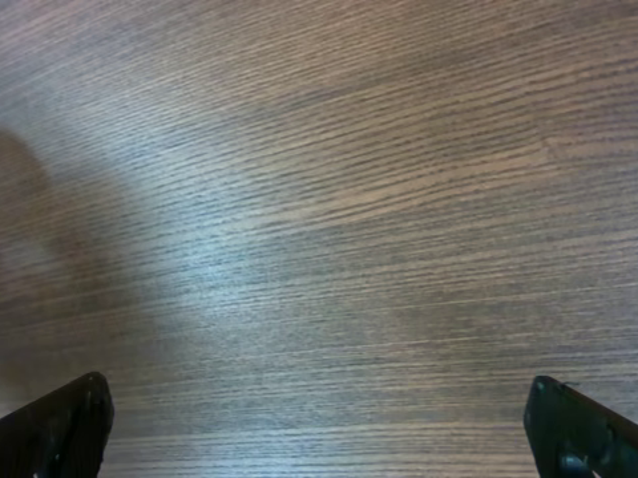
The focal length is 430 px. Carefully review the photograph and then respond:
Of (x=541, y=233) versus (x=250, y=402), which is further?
(x=250, y=402)

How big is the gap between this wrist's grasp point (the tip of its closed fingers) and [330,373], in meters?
0.089

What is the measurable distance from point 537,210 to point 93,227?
0.660ft

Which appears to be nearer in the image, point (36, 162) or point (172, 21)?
point (172, 21)

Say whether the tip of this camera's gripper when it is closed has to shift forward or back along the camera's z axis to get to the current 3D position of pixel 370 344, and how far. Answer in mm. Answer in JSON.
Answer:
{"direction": "forward", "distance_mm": 81}

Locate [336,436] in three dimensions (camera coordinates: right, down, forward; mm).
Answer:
(7, 83, 180)

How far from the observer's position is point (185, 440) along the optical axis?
0.201 m

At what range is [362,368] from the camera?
0.177 metres

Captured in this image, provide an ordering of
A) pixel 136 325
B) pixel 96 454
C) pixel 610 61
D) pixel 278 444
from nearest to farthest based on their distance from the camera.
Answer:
1. pixel 96 454
2. pixel 610 61
3. pixel 278 444
4. pixel 136 325

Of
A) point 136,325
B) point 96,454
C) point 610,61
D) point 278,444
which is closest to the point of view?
point 96,454

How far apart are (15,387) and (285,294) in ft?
0.548

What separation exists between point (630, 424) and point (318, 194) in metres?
0.132

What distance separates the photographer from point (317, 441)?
0.600 ft

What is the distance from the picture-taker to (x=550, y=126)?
155 mm

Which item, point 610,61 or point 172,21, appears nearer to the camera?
point 610,61

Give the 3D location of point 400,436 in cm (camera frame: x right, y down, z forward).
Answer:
(3.3, 7.9, 17.3)

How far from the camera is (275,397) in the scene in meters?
0.188

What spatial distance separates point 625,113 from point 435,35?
0.240 feet

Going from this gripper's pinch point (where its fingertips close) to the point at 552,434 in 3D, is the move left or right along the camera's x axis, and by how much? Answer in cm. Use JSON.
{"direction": "right", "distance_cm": 4.6}

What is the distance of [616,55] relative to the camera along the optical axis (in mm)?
149

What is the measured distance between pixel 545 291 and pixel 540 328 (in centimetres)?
1.4

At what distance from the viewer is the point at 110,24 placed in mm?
210

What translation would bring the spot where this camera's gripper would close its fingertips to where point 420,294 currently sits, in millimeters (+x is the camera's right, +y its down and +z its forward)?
(40, -13, 75)

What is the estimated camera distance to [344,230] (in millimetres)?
178

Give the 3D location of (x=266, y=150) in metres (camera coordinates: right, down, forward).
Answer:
(-0.023, -0.038, 0.187)

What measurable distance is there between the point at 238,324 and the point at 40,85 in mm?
165

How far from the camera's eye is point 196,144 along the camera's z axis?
197mm
